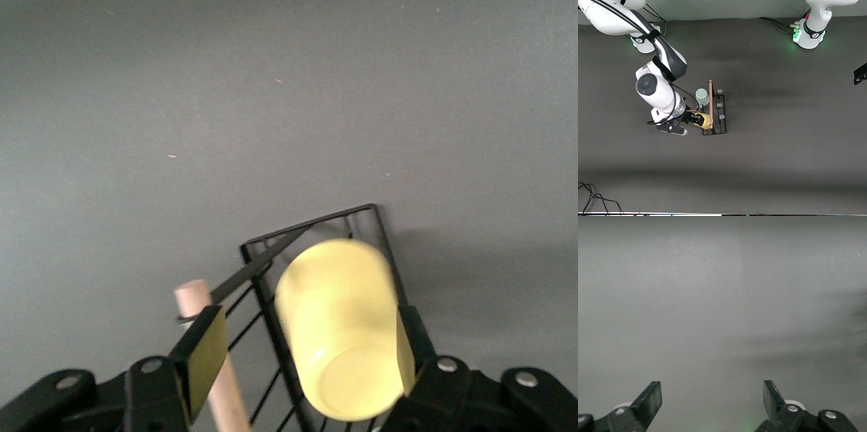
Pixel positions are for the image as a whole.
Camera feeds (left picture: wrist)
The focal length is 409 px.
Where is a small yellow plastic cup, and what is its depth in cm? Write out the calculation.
Location: (341, 332)
Endpoints: (318, 244), (375, 416)
Apparent size = √((375 − 318)² + (416 − 244)²) = 181 px
True size ≈ 9.6 cm
Distance = focal length × true size ÷ apparent size = 409 × 9.6 ÷ 181 = 21.7 cm
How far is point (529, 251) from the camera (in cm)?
31.9
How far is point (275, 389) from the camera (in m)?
0.394
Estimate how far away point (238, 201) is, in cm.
37.8
